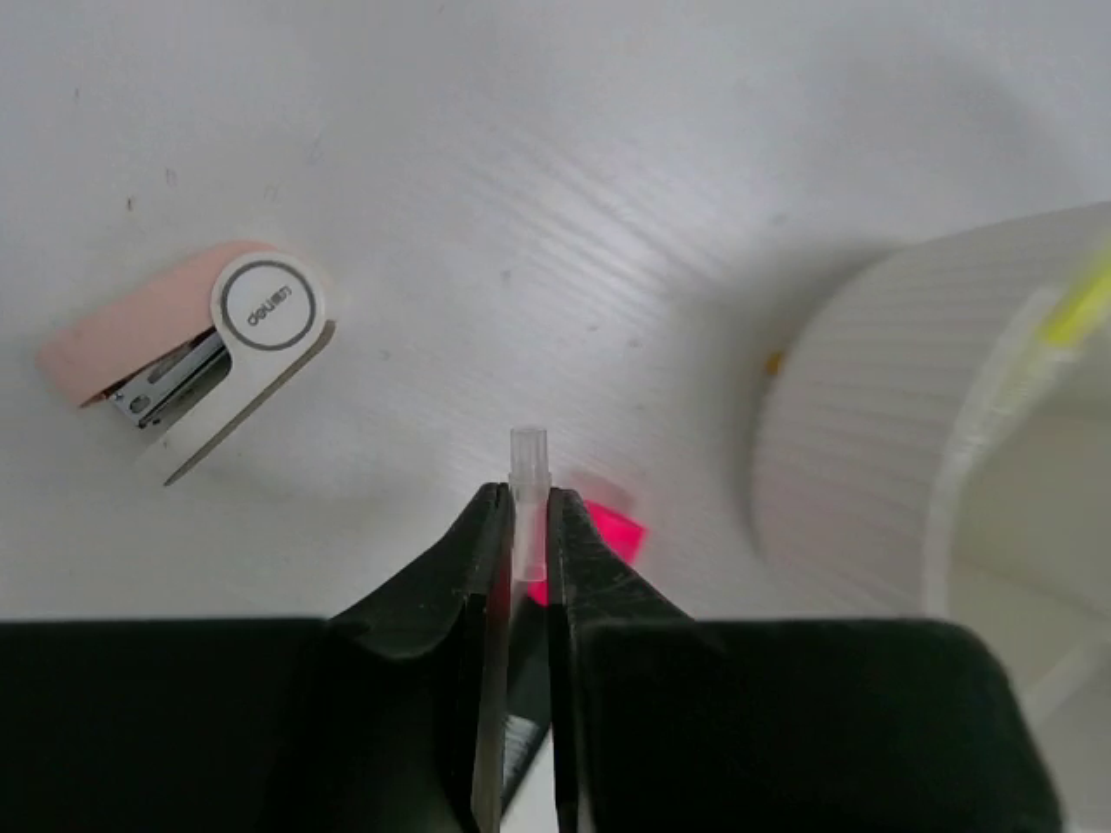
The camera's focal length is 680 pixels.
The distance between the lens and the stapler @ (191,351) is 161 mm.
Edge to edge, the stapler @ (191,351) spans 37 mm.
Measured end to end, the stapler @ (191,351) is approximately 54 mm.
